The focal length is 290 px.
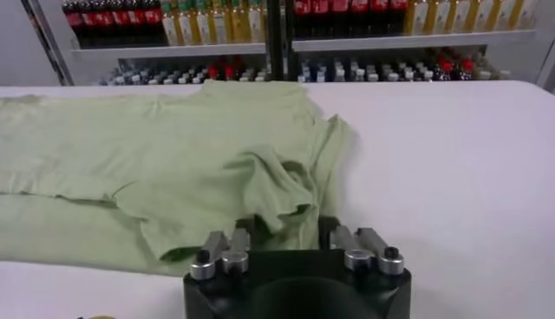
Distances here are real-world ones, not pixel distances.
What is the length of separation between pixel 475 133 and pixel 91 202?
45.1 cm

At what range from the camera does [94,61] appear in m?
1.425

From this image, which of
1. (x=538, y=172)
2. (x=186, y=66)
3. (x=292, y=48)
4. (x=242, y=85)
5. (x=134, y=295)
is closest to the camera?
(x=134, y=295)

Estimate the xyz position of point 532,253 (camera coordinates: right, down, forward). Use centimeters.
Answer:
(19.4, 7.0, 22.0)

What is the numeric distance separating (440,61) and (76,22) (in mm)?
1578

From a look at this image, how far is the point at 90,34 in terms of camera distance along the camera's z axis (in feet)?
4.128

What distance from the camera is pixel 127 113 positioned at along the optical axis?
18.04 inches

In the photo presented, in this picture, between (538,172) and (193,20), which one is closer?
(538,172)

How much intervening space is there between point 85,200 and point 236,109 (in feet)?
0.770

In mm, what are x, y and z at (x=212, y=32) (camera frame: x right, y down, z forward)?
(-286, -543, 1191)

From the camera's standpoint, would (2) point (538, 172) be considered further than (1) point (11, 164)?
No

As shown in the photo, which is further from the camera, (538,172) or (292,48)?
(292,48)

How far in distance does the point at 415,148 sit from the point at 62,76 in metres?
1.516

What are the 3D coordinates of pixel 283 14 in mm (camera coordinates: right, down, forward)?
(9, -536, 1033)

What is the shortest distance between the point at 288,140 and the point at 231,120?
0.337 feet

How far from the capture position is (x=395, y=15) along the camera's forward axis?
109.3 centimetres

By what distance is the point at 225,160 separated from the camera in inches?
13.06

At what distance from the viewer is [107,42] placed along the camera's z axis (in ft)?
4.140

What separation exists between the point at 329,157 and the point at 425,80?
3.548ft

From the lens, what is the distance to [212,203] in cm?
28.1

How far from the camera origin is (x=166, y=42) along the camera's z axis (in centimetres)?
123.7

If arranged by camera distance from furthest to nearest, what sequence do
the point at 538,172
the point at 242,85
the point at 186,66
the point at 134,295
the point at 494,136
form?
1. the point at 186,66
2. the point at 242,85
3. the point at 494,136
4. the point at 538,172
5. the point at 134,295

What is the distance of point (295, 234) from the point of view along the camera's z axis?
25.0 centimetres
